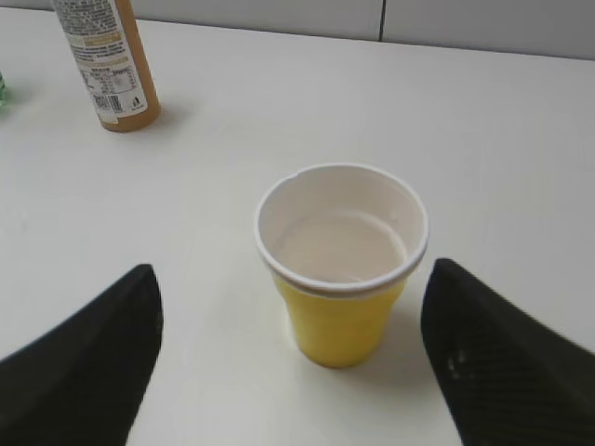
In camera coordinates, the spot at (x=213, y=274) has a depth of 26.4 centimetres.
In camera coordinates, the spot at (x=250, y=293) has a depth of 25.3 centimetres.
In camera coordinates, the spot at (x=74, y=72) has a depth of 44.6 centimetres.
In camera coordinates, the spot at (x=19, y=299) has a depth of 25.9 centimetres.
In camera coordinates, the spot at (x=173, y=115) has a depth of 38.5 centimetres.
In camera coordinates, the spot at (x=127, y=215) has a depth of 30.3 centimetres.
